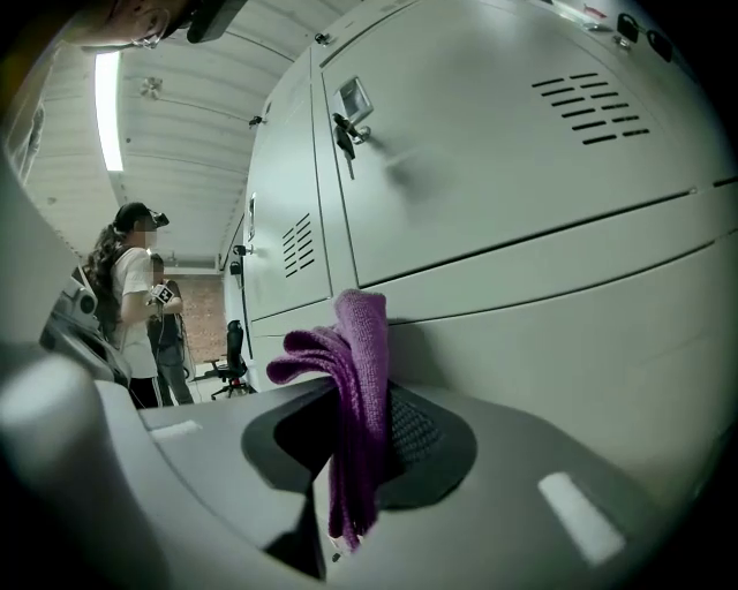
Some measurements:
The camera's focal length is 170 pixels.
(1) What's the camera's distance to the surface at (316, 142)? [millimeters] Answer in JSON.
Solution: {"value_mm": 178}
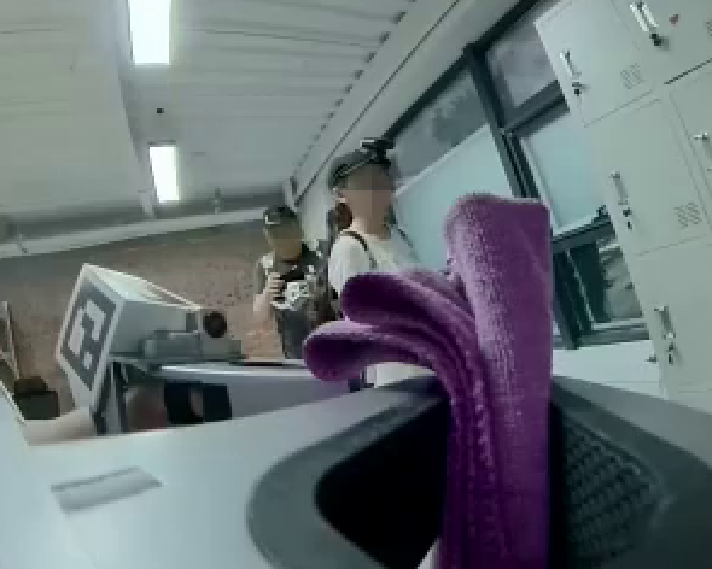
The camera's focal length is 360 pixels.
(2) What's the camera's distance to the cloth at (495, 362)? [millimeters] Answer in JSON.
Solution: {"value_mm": 85}
